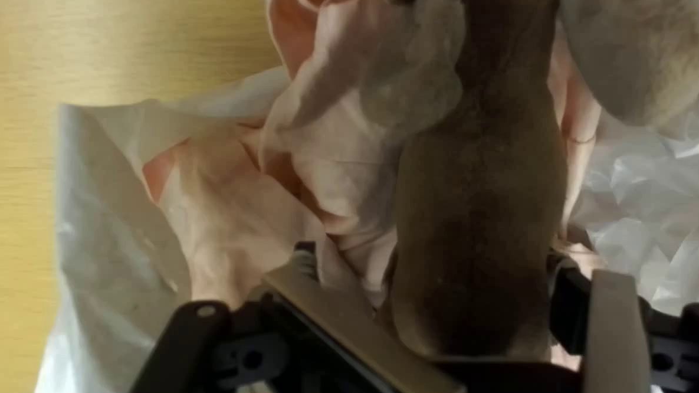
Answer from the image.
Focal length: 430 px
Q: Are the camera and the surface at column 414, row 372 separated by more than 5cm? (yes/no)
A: yes
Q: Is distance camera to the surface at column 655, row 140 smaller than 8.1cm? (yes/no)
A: no
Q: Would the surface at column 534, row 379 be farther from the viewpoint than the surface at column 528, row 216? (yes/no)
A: no
